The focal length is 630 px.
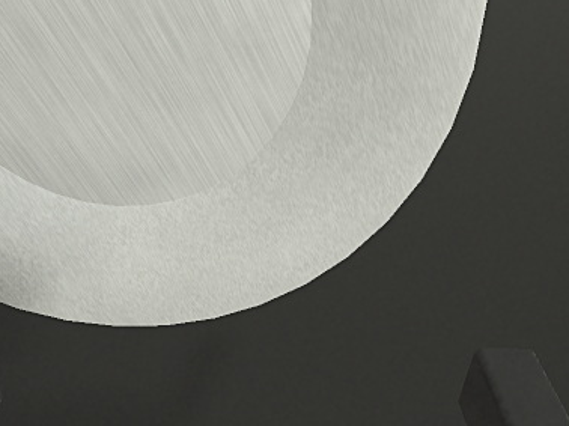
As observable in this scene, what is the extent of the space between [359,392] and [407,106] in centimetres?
15.2

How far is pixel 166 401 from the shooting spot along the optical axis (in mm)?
298

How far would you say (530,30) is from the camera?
0.211 meters

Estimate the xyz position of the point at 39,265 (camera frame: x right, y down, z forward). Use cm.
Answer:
(-9.4, 2.0, 23.4)

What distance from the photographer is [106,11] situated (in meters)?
0.194

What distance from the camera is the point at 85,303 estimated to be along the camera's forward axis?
0.792 ft

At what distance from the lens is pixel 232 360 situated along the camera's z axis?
0.285m

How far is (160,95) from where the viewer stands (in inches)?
8.28

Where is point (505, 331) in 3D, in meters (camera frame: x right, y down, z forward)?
(0.096, 0.053, 0.283)

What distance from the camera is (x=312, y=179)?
223 mm

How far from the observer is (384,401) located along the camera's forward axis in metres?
0.305
